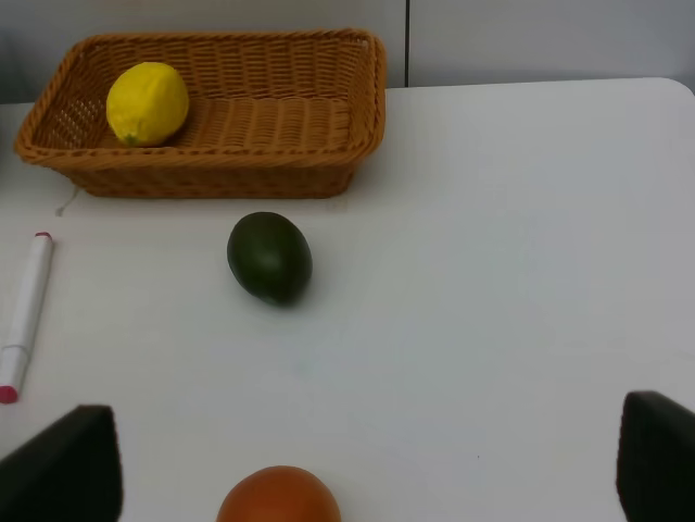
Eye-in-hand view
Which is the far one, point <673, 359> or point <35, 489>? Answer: point <673, 359>
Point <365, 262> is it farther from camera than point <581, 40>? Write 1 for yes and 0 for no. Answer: 0
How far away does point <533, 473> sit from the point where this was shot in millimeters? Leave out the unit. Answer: 399
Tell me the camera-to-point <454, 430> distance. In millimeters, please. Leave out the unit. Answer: 420
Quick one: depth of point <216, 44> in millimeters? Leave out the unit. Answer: 689
